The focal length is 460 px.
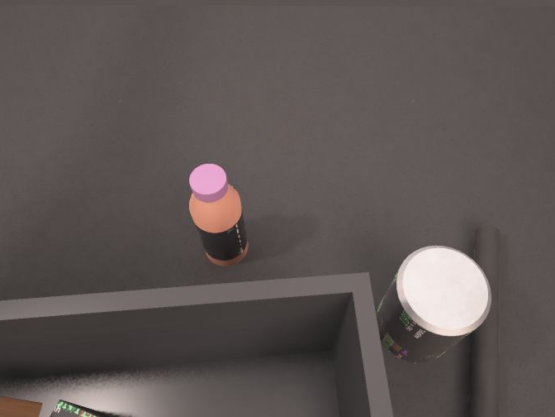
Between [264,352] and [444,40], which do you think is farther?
[444,40]

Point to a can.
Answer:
[433,304]

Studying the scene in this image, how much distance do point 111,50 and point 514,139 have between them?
1.780 ft

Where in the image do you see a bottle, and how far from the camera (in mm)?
(217, 215), 397 mm

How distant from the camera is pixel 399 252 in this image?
1.595 ft

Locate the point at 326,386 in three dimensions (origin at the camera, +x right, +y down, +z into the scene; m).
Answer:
(0.045, 0.163, 0.420)

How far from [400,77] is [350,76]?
67mm

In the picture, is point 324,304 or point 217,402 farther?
point 217,402

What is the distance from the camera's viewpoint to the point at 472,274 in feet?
1.169

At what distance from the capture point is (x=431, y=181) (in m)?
0.529

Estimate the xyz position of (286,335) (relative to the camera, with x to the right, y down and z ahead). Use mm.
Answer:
(8, 102, 372)

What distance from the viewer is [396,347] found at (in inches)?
16.17

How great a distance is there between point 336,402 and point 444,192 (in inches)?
10.28

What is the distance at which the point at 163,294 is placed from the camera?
0.293 metres

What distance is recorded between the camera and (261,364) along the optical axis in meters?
0.431

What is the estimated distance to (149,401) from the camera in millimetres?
419

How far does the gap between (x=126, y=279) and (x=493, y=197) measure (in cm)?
41.1

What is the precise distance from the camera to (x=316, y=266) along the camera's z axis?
0.481 meters
